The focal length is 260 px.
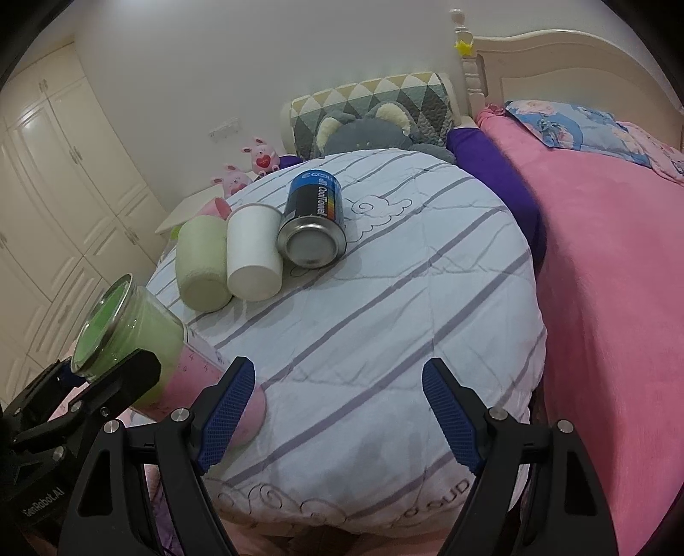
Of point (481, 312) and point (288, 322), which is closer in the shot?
point (481, 312)

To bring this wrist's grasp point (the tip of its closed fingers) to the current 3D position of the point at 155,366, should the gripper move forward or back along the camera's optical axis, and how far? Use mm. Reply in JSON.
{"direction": "back", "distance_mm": 32}

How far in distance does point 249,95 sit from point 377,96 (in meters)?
0.667

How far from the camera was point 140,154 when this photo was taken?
133.1cm

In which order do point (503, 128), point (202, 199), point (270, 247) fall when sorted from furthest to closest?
point (202, 199), point (503, 128), point (270, 247)

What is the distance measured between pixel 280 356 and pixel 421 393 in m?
0.114

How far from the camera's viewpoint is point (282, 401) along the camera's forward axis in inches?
7.01

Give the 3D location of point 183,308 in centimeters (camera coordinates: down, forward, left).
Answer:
(1.9, 29.5, 19.5)

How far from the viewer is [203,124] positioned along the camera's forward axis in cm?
115.1

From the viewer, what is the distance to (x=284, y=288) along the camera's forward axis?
0.259 m

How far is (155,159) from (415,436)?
82.22 inches

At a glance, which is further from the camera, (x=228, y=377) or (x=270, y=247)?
(x=270, y=247)

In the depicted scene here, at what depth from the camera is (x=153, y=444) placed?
0.056 m

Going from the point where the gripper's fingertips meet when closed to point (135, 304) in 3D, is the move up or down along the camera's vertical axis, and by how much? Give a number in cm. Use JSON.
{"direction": "up", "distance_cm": 3.1}

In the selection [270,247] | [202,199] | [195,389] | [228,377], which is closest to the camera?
[228,377]

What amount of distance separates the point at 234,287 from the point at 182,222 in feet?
4.513

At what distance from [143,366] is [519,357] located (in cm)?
22.7

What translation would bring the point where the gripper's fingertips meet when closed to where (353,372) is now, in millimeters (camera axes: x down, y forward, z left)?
(18, 46, -10)

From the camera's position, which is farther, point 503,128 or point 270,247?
point 503,128

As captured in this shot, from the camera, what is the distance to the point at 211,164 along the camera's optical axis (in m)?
1.385

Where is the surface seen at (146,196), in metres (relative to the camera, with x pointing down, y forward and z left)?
(-0.750, 1.570, 1.483)

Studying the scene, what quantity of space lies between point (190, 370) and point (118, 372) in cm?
4.5

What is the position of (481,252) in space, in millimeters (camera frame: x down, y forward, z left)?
(-35, 205, -127)

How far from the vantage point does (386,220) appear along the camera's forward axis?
0.276 m

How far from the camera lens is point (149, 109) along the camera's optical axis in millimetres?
1034

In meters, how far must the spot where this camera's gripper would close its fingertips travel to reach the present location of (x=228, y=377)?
0.056

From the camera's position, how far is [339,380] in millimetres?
175
